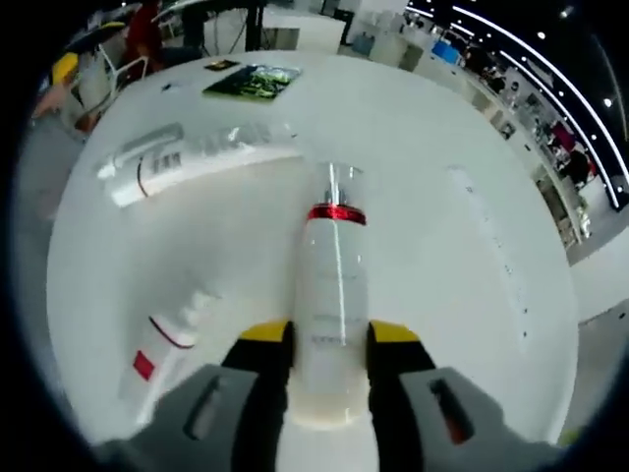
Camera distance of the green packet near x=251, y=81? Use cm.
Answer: Somewhere near 24.1 cm.
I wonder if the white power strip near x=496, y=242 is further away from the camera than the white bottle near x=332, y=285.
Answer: yes
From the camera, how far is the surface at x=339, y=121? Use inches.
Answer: 8.9 in, roughly.
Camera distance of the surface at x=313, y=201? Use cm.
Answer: Estimated at 16.5 cm.
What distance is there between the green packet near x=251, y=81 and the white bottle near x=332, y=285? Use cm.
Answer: About 31.9 cm.
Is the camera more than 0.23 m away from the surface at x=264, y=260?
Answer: no
